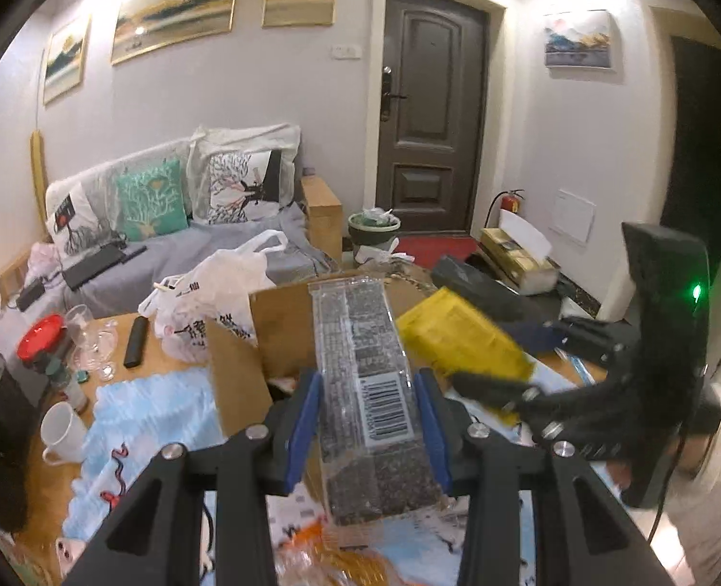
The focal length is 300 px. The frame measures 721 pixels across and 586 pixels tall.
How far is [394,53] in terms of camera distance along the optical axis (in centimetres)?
146.0

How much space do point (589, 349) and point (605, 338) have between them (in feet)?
0.058

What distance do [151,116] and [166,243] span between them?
2.714 feet

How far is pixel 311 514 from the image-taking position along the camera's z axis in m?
0.249

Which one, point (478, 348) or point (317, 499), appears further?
point (317, 499)

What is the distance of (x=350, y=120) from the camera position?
4.939 ft

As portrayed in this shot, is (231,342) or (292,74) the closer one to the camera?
(231,342)

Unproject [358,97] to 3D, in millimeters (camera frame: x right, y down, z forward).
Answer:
(-18, -1142, 1441)

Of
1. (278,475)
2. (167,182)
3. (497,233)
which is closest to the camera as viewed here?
(278,475)

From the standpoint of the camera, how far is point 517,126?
1.674 m

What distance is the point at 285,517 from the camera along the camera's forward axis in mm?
242

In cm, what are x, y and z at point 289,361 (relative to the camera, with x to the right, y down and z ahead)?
(-8.7, 8.3, 34.3)

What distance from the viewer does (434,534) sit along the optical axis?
0.227 metres

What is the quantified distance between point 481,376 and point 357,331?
3.15 inches

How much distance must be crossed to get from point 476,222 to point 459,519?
2.309 metres

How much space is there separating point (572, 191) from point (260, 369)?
75.82 inches

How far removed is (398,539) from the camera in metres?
0.224

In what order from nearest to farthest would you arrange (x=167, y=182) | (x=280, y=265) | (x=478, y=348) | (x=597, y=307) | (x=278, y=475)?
(x=278, y=475) < (x=478, y=348) < (x=280, y=265) < (x=167, y=182) < (x=597, y=307)

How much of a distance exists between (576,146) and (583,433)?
1.928 meters

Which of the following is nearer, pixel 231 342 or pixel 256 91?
pixel 231 342

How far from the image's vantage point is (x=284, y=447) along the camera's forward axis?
0.071m

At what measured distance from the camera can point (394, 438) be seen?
98 mm

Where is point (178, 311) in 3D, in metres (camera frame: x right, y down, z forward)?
(-0.262, 0.025, 0.364)
